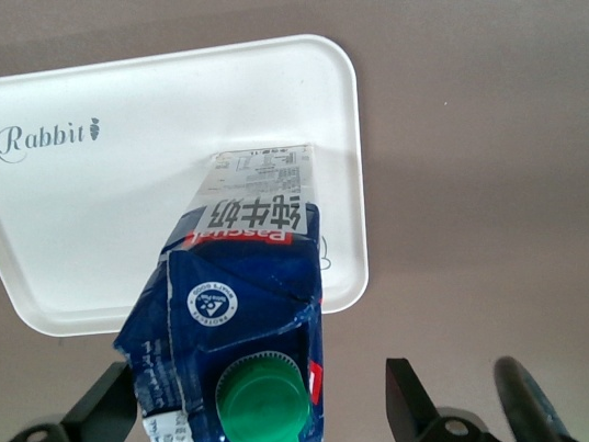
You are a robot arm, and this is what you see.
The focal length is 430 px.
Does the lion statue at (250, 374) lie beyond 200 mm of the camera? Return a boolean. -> No lion statue in this image.
